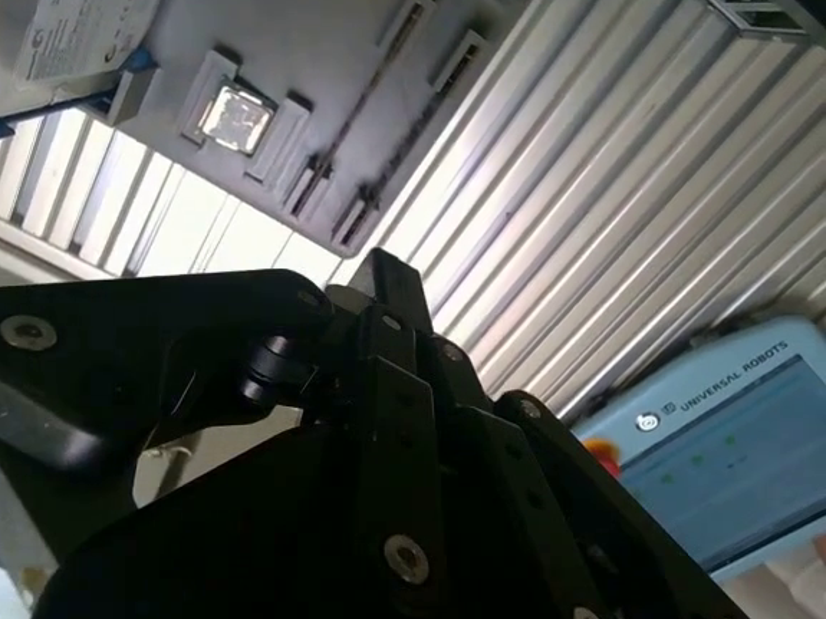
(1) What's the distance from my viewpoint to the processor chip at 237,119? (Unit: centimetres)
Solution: 33.2 centimetres
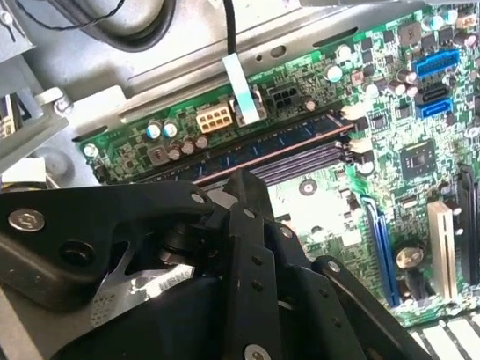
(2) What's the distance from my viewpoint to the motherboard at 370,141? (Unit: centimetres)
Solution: 19.8 centimetres
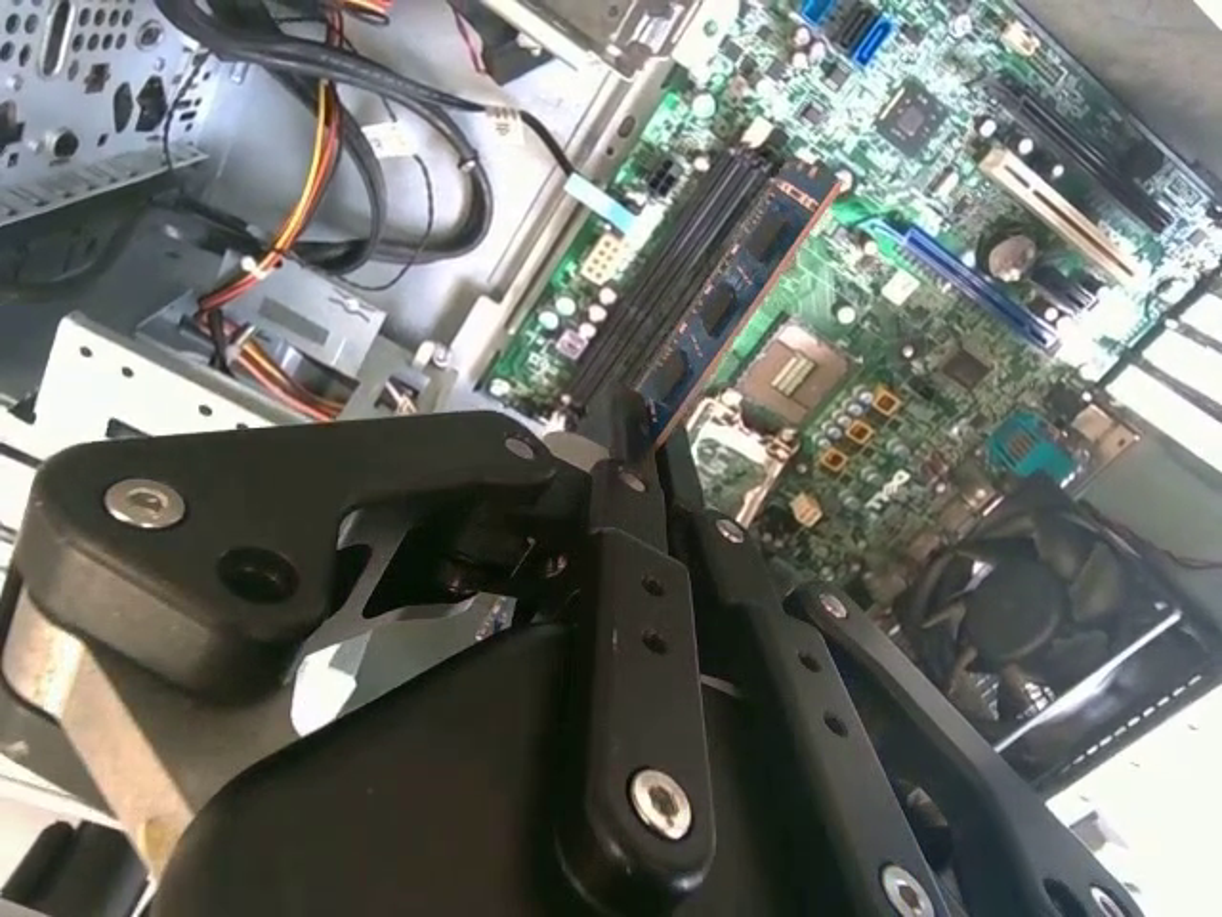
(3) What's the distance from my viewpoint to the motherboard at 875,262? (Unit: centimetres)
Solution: 32.7 centimetres
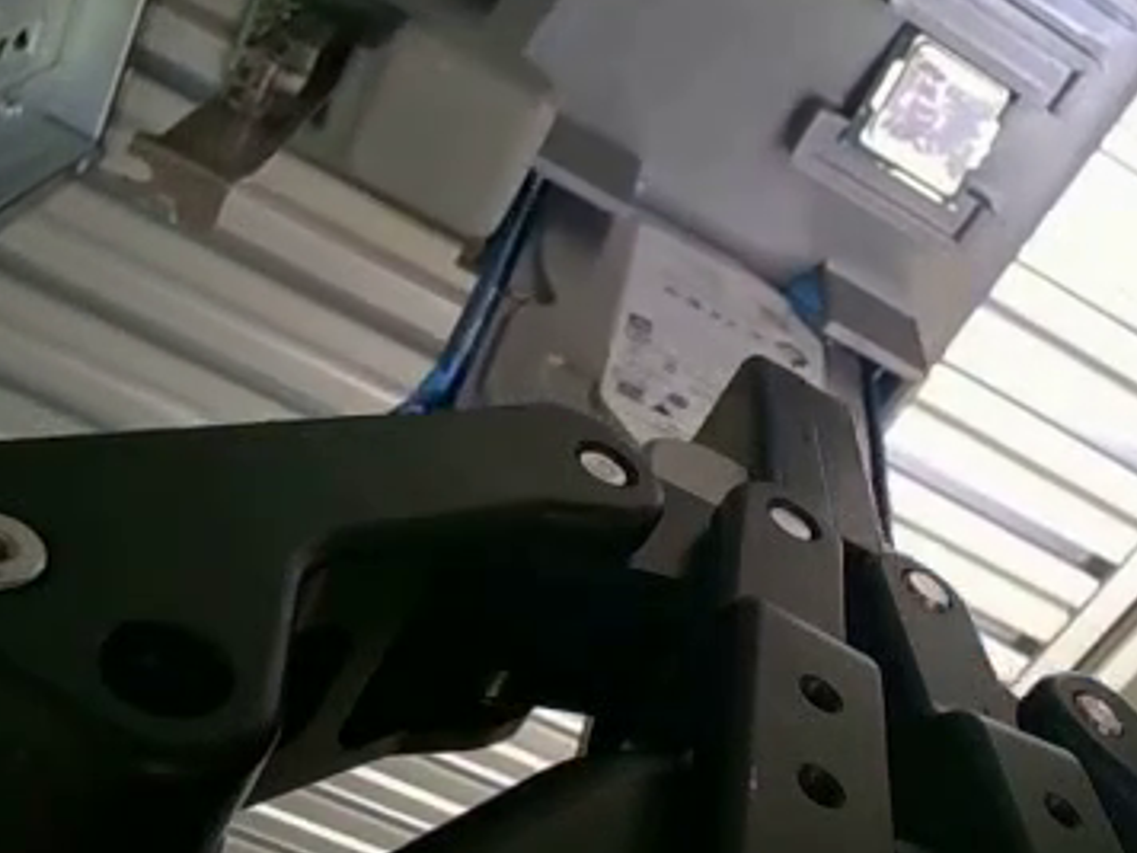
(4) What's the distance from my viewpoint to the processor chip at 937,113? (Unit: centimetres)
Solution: 33.5 centimetres
